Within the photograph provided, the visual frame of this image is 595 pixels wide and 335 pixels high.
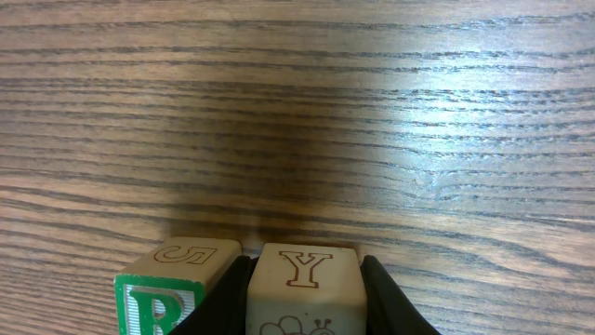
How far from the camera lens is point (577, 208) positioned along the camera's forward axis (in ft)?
0.303

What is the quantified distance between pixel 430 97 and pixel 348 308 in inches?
2.66

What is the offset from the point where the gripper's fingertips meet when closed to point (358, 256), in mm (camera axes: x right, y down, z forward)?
(22, -3, 11)

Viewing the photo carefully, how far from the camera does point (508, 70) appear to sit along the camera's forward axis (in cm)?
9.0

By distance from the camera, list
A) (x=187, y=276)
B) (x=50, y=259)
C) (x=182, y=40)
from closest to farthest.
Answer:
(x=187, y=276) < (x=182, y=40) < (x=50, y=259)

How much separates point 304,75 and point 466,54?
0.165 ft

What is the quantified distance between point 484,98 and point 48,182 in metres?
0.167

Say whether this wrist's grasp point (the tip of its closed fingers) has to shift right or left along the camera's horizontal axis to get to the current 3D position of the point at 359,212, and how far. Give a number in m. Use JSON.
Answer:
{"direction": "right", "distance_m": 0.022}

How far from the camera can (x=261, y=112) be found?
10.5 centimetres

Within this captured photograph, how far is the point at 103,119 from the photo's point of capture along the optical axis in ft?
0.380

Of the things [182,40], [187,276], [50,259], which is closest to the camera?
[187,276]

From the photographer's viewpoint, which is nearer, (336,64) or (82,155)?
(336,64)

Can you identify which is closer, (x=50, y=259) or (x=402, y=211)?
(x=402, y=211)

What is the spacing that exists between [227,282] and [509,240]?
89mm

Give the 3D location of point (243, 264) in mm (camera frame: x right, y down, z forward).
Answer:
(-16, 28, 87)

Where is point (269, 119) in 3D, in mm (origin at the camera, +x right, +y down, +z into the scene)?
(-10, -17, 105)

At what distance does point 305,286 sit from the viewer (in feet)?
0.256

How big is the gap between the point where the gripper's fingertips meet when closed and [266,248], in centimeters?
1.2

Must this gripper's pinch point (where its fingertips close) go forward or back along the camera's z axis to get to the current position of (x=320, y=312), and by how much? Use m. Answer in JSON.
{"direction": "back", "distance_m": 0.021}

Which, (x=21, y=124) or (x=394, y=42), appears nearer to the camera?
(x=394, y=42)

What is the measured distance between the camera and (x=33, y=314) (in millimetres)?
136

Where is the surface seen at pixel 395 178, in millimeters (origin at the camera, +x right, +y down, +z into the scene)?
(32, 3, 101)

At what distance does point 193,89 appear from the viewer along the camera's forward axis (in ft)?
0.354

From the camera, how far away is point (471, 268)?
10.0 centimetres

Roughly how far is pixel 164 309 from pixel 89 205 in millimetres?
64

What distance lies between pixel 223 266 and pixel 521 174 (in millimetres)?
98

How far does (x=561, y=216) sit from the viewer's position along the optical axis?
94mm
